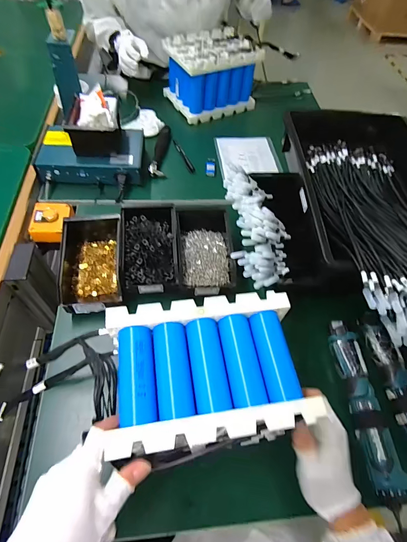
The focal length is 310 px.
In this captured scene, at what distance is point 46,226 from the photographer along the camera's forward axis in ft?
2.042

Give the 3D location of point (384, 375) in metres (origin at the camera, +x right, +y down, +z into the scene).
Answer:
(0.300, 0.173, 0.514)

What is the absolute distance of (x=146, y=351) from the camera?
1.220 feet

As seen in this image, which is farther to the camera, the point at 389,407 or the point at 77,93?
the point at 77,93

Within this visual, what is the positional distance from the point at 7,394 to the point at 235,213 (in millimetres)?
526

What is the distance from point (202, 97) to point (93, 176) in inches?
15.78

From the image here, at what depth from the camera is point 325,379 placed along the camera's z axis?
0.531 metres

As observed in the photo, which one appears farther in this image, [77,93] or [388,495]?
[77,93]

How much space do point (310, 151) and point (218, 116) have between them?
365 millimetres

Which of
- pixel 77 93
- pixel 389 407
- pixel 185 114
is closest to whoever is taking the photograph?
pixel 389 407

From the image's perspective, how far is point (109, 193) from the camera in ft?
2.412

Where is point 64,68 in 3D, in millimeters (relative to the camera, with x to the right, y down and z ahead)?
(-325, -473, 725)

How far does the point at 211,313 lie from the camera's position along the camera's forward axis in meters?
0.393

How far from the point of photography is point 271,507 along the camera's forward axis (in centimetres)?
43.8

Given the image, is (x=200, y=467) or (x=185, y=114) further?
(x=185, y=114)

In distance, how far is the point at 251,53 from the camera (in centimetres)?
85.0

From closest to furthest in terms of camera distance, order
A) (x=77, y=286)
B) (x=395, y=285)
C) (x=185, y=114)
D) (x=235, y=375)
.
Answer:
(x=235, y=375), (x=395, y=285), (x=77, y=286), (x=185, y=114)

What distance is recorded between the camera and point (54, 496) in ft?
0.918

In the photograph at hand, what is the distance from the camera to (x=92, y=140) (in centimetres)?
68.5

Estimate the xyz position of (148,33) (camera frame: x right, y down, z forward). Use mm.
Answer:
(-160, -696, 908)

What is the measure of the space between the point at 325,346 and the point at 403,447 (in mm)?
177

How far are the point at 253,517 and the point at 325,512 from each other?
124 millimetres

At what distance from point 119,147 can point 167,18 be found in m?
0.479
